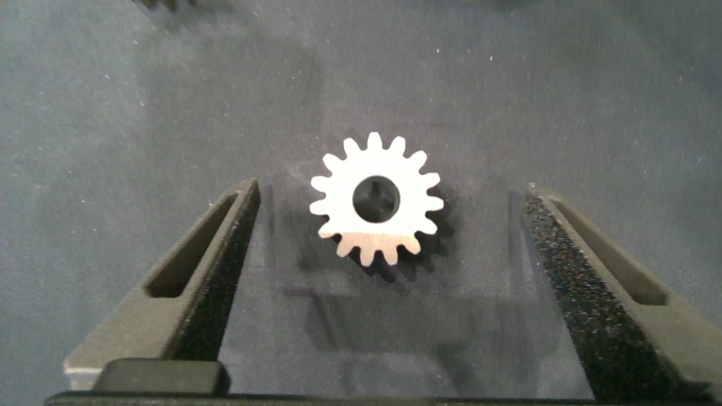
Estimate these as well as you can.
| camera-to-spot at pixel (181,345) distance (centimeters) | 6.9 |
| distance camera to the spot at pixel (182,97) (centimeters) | 13.9 |
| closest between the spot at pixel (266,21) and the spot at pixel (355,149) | spot at pixel (355,149) |
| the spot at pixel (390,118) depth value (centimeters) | 14.0 |
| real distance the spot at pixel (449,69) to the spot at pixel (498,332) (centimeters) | 10.3 |
